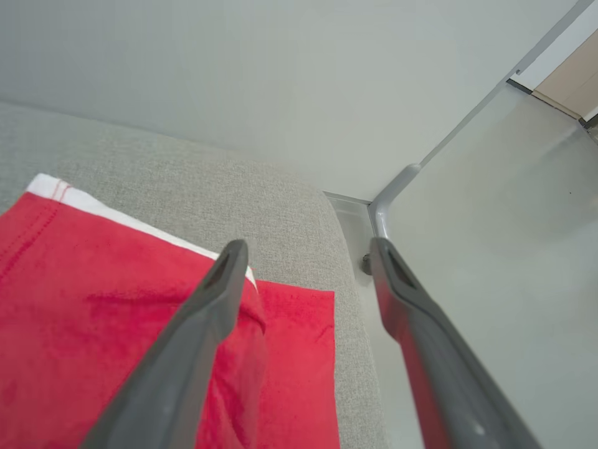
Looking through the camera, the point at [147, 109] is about 55.3cm away.
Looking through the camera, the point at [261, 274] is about 27.3cm away.
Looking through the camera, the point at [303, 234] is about 33.2cm away.
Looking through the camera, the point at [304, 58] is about 50.8cm away.
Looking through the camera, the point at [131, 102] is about 54.1cm away.
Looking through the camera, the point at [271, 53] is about 49.7cm away.
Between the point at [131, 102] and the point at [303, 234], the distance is 43.5cm.
